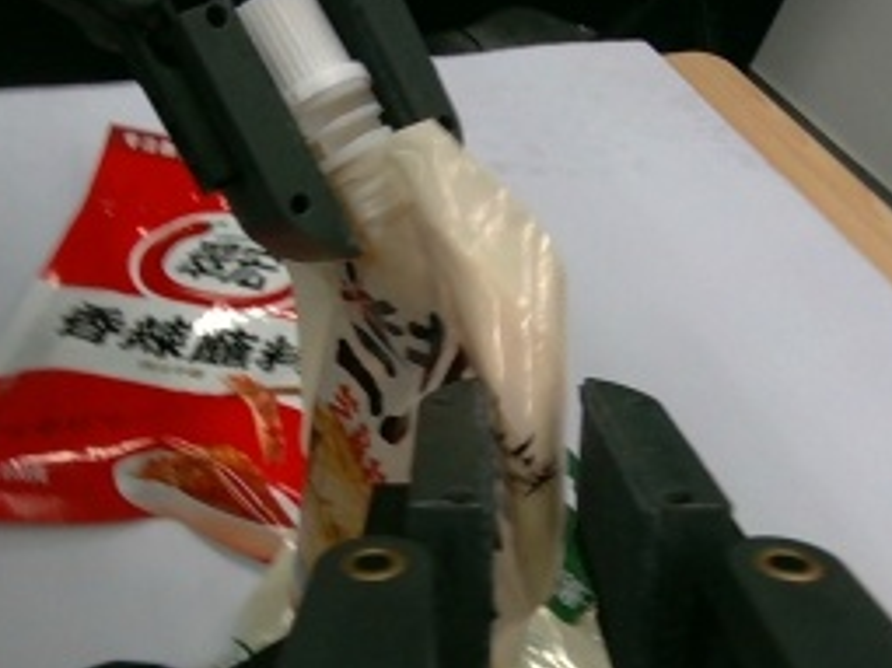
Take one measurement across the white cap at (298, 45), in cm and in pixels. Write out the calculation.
Actual size ~ 1.1 cm
Edge pixels: (268, 62), (329, 28)
Size in the image = sqrt((329 - 268)**2 + (62 - 28)**2) = 70 px
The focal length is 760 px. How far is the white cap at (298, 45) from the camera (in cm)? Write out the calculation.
Depth = focal length * actual size / size in the image = 760 * 1.1 / 70 = 11.9 cm
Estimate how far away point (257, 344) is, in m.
0.33
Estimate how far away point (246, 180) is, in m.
0.12
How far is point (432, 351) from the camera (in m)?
0.13
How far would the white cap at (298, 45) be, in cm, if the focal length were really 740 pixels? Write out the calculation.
Depth = focal length * actual size / size in the image = 740 * 1.1 / 70 = 11.6 cm
